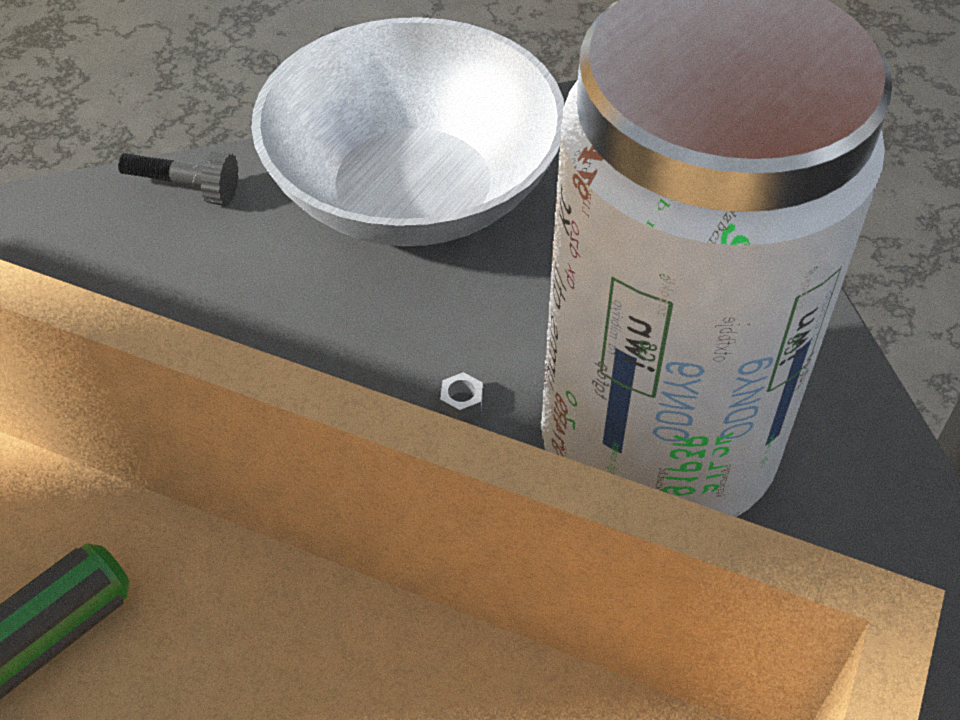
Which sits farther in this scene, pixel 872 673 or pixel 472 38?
pixel 472 38

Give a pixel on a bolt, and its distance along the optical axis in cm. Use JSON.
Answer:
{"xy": [207, 176], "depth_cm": 43.3}

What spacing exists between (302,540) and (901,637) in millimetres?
167

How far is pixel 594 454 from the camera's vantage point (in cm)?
33.8

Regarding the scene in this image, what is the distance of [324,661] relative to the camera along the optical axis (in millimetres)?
333

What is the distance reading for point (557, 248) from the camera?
1.001 ft

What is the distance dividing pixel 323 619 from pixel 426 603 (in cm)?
2.9

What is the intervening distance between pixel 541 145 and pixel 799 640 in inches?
8.41

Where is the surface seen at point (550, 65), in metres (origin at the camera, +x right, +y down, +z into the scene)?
(0.096, -0.402, 1.659)

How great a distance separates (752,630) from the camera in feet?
0.933

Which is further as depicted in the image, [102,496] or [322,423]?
[102,496]

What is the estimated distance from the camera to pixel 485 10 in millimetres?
1735

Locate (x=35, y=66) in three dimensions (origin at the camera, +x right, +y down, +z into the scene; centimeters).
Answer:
(-60.6, -40.0, 165.8)

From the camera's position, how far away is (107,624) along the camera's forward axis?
1.114 feet

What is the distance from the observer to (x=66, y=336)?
0.314m

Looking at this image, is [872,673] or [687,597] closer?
[872,673]

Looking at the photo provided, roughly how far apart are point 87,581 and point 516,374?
14.8cm

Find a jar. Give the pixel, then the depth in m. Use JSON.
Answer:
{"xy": [705, 234], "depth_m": 0.260}

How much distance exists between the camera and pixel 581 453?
343 mm
